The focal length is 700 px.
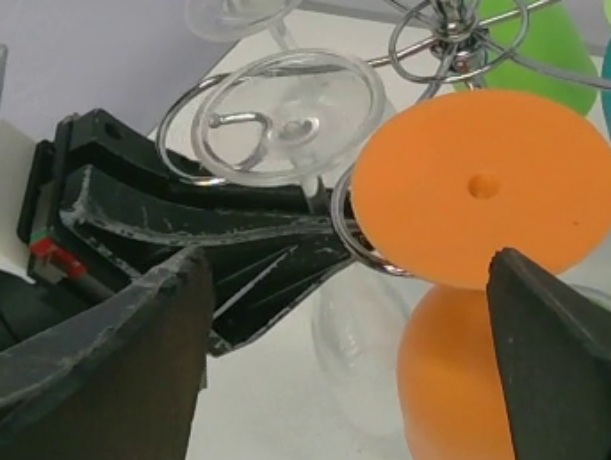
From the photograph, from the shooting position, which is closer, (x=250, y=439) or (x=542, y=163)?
(x=542, y=163)

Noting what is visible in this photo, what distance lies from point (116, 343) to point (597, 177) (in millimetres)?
143

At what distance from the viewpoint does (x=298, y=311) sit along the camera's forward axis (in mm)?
628

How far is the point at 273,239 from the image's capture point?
0.269m

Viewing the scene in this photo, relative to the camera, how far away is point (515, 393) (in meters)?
0.125

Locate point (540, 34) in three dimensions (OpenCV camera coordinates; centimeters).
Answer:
(12.8, -10.6, 36.2)

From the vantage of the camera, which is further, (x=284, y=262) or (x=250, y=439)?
(x=250, y=439)

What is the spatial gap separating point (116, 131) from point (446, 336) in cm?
14.5

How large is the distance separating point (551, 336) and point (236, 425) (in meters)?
0.511

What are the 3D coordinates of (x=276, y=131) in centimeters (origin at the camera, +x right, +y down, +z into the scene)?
(-1.0, -3.5, 24.5)

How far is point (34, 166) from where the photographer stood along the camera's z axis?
25.6cm

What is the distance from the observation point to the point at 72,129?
268mm

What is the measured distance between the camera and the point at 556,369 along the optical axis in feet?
0.325

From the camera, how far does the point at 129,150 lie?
0.264 m

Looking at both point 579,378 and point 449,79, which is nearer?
point 579,378

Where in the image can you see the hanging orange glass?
(490, 186)

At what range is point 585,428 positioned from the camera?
3.44 inches

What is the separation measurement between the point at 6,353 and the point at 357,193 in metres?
0.125
